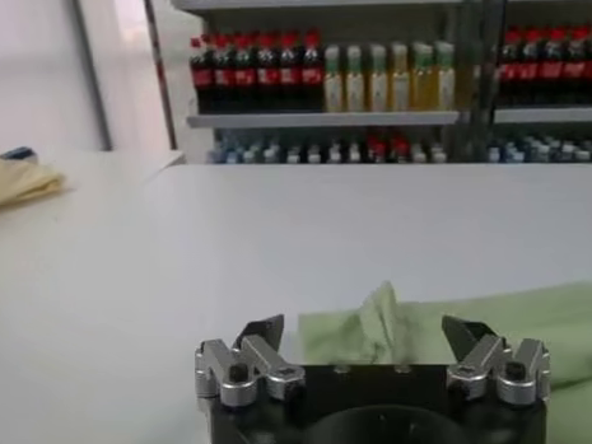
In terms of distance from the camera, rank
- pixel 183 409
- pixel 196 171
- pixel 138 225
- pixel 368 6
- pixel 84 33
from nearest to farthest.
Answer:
pixel 183 409 < pixel 138 225 < pixel 196 171 < pixel 368 6 < pixel 84 33

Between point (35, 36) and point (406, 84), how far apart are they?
5.358 feet

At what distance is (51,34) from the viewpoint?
196.6cm

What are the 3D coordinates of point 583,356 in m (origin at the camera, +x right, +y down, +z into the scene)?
(0.167, 0.079, 0.227)

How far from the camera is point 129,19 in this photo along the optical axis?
206.2 centimetres

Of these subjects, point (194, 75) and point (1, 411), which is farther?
point (194, 75)

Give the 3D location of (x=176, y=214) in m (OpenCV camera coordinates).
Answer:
(-0.131, -0.008, 0.482)

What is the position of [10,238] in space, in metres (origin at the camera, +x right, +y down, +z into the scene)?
(-0.288, 0.017, 0.455)

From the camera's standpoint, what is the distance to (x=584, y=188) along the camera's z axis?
1.562ft

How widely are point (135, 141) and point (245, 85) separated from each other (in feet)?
3.804

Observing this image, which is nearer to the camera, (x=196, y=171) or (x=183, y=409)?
(x=183, y=409)

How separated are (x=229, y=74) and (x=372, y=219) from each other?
3.564 feet

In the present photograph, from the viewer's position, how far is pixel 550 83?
1.262m

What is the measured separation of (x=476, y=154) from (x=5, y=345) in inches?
49.48

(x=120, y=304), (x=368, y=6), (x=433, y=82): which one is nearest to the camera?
(x=120, y=304)

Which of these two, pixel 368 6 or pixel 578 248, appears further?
pixel 368 6

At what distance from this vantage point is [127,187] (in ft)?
1.892

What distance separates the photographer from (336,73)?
1.331m

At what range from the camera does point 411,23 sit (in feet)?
4.980

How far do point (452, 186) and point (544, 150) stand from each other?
104.3cm

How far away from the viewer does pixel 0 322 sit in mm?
323

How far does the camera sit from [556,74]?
48.94 inches

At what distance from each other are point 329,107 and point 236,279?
43.85 inches
